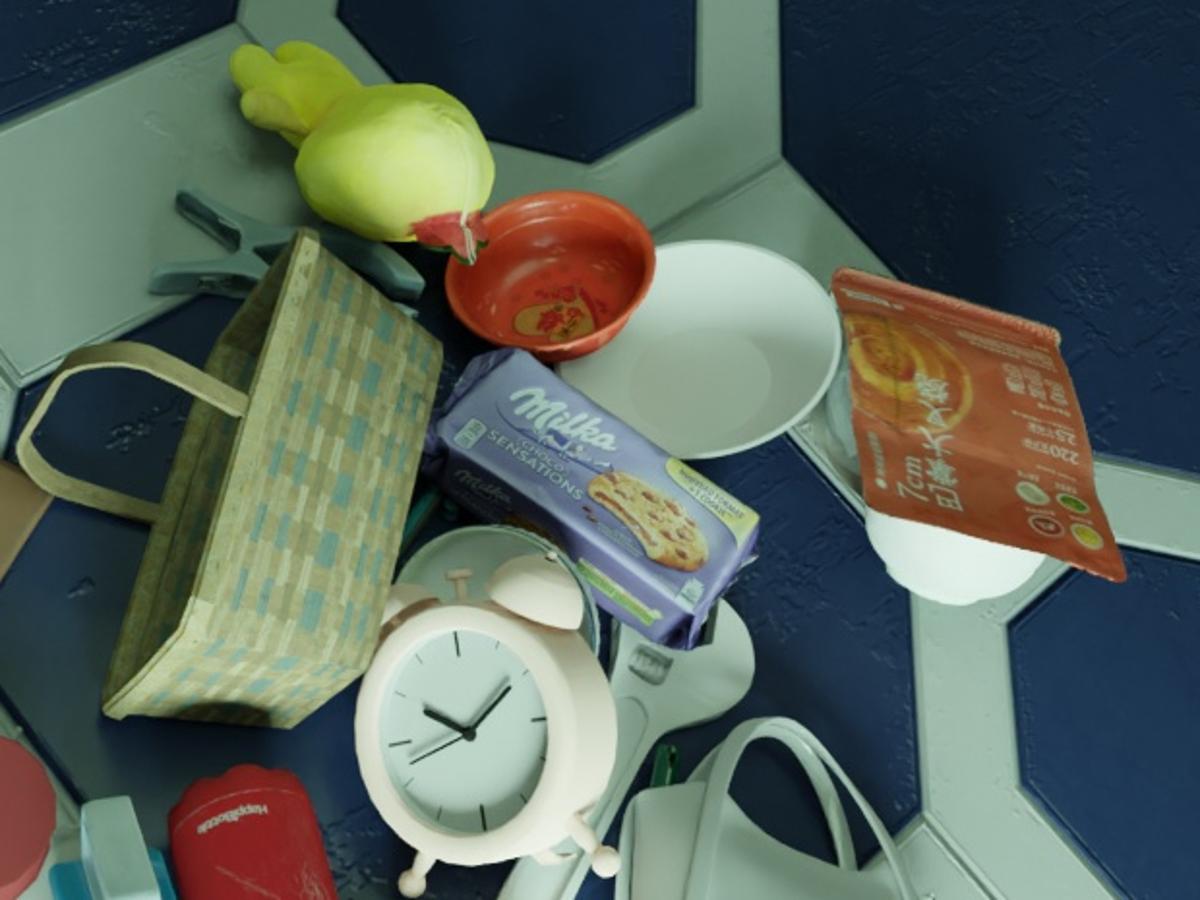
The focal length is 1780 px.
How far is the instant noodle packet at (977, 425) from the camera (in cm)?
106.4
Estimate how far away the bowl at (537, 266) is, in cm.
109.7
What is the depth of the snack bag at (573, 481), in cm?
101.8
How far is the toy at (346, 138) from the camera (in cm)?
109.8
